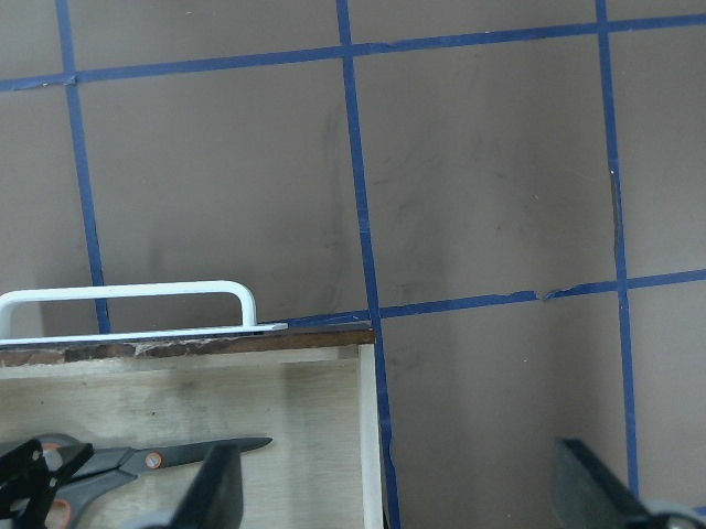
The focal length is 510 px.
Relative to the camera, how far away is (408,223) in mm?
474

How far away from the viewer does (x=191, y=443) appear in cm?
35.8

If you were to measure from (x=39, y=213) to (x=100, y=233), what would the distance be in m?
0.06

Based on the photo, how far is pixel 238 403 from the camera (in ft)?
1.18

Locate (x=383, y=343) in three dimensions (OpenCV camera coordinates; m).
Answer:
(0.022, 0.077, 0.479)

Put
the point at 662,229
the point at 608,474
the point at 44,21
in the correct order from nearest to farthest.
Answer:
the point at 608,474 < the point at 44,21 < the point at 662,229

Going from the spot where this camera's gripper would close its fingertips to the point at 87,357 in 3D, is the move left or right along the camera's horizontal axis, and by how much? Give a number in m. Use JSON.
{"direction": "left", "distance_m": 0.171}

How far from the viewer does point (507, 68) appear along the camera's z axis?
0.47 m

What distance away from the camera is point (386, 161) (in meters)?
0.47

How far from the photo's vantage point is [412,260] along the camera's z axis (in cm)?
47.6

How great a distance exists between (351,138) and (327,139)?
2.2cm

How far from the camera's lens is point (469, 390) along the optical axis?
1.601 ft

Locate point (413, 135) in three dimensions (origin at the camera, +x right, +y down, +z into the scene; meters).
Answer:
(0.049, -0.116, 0.468)

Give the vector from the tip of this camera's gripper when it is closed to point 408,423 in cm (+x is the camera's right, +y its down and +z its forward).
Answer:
(3.6, 9.5, 32.7)

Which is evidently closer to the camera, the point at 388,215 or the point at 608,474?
the point at 608,474

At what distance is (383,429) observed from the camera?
48.5 cm

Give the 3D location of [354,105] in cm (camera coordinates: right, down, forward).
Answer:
(-0.4, -14.2, 46.4)

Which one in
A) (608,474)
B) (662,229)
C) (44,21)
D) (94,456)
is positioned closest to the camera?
(608,474)

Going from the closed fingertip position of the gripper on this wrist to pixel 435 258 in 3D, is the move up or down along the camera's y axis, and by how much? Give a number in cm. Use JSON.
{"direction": "up", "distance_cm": 6.3}

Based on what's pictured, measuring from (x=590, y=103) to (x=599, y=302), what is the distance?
0.19m

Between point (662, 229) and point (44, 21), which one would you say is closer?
point (44, 21)

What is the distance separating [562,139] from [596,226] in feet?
0.29

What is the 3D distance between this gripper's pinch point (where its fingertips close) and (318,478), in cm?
22.8

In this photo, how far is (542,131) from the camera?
0.47 m

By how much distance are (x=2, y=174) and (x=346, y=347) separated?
360 mm

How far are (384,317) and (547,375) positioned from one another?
16.8 cm
